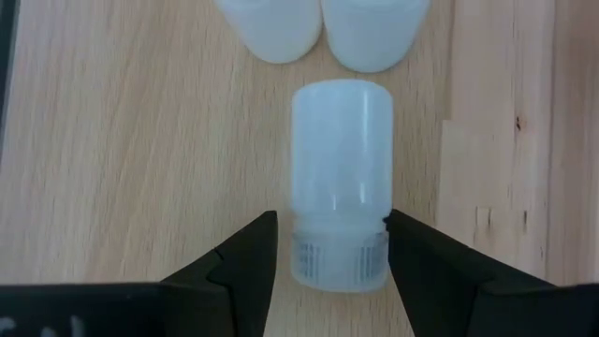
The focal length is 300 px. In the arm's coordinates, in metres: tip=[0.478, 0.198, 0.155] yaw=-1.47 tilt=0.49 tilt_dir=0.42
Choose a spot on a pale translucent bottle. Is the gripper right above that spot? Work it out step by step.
Pale translucent bottle: at (341, 193)
Where the gripper would land: (330, 224)
Offset right in the picture ~ 0.005 m
Offset up in the picture ~ 0.011 m
Picture right, in the arm's axes = (cos(yaw), sin(yaw)) = (cos(-1.47), sin(-1.47)) = (0.101, -0.995)
Picture up, in the arm's axes = (-sin(yaw), cos(yaw)) = (0.995, 0.101)
Move = offset right * picture right + offset up * picture up = 0.005 * (0.101, -0.995) + 0.011 * (0.995, 0.101) = (0.011, -0.004) m
New position = tip + move = (0.478, 0.198) + (0.011, -0.004) = (0.489, 0.194) m
Length of the move = sqrt(0.011**2 + (-0.004)**2) = 0.012 m
Lined up (within 0.02 m)? 0.012 < 0.02, so yes
